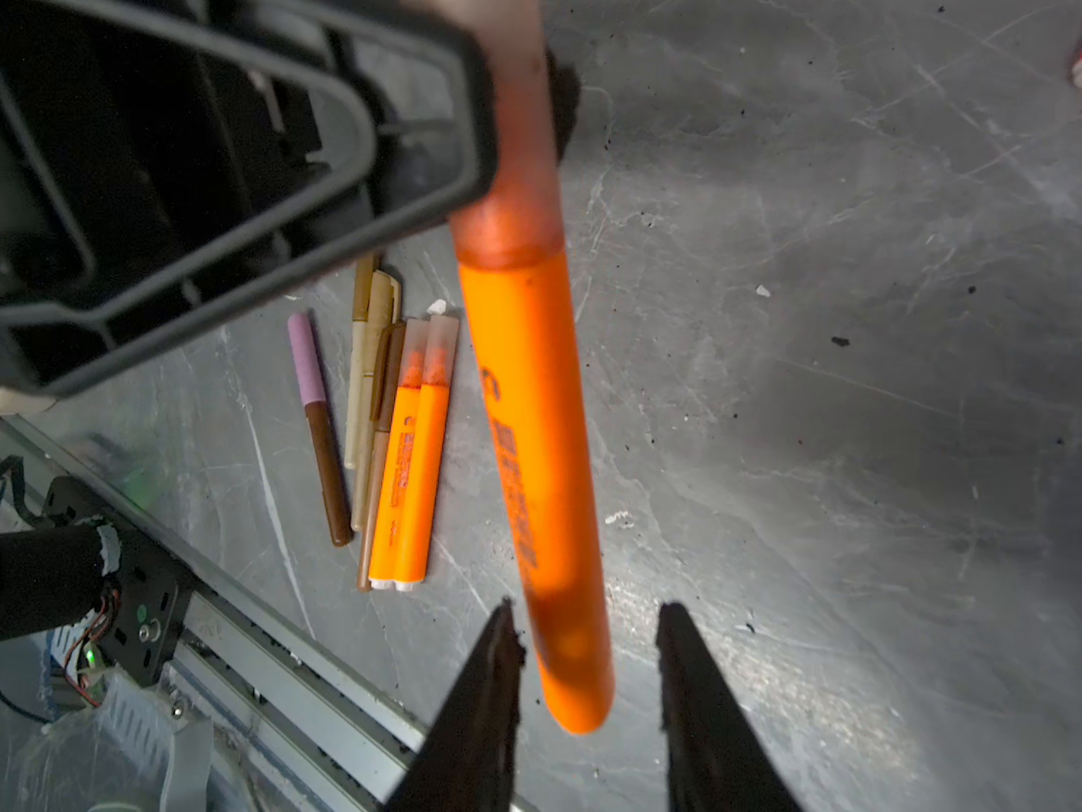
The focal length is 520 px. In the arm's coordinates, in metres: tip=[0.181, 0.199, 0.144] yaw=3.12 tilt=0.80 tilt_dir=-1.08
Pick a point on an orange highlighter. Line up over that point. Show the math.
Orange highlighter: pixel (419, 505)
Going straight down, the gripper lands at: (578, 629)
Gap right in the picture: about -0.152 m
Gap up in the picture: about 0.005 m
Picture right, in the arm's axes = (cos(yaw), sin(yaw)) = (cos(3.12), sin(3.12)) = (-1.000, 0.022)
Picture up, in the arm's axes = (-sin(yaw), cos(yaw)) = (-0.022, -1.000)
Move = gap right * picture right + gap up * picture up = -0.152 * (-1.000, 0.022) + 0.005 * (-0.022, -1.000) = (0.152, -0.008) m
New position = tip + move = (0.181, 0.199) + (0.152, -0.008) = (0.333, 0.191) m
Distance to move = sqrt(0.152^2 + (-0.008)^2) = 0.152 m
Lined up before moving (within 0.02 m)? 0.152 >= 0.02, so no
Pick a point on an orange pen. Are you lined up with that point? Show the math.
Orange pen: pixel (413, 354)
Going straight down, the gripper lands at: (578, 629)
Gap right in the picture: about -0.161 m
Gap up in the picture: about 0.079 m
Picture right, in the arm's axes = (cos(yaw), sin(yaw)) = (cos(3.12), sin(3.12)) = (-1.000, 0.022)
Picture up, in the arm's axes = (-sin(yaw), cos(yaw)) = (-0.022, -1.000)
Move = gap right * picture right + gap up * picture up = -0.161 * (-1.000, 0.022) + 0.079 * (-0.022, -1.000) = (0.159, -0.083) m
New position = tip + move = (0.181, 0.199) + (0.159, -0.083) = (0.340, 0.116) m
Distance to move = sqrt(0.159^2 + (-0.083)^2) = 0.179 m
Lined up (within 0.02 m)? 0.179 >= 0.02, so no
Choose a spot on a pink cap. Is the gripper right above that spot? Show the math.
Pink cap: pixel (300, 335)
Going straight down, the gripper lands at: (578, 629)
Gap right in the picture: about -0.255 m
Gap up in the picture: about 0.098 m
Picture right, in the arm's axes = (cos(yaw), sin(yaw)) = (cos(3.12), sin(3.12)) = (-1.000, 0.022)
Picture up, in the arm's axes = (-sin(yaw), cos(yaw)) = (-0.022, -1.000)
Move = gap right * picture right + gap up * picture up = -0.255 * (-1.000, 0.022) + 0.098 * (-0.022, -1.000) = (0.253, -0.104) m
New position = tip + move = (0.181, 0.199) + (0.253, -0.104) = (0.434, 0.095) m
Distance to move = sqrt(0.253^2 + (-0.104)^2) = 0.274 m
Lined up (within 0.02 m)? 0.274 >= 0.02, so no
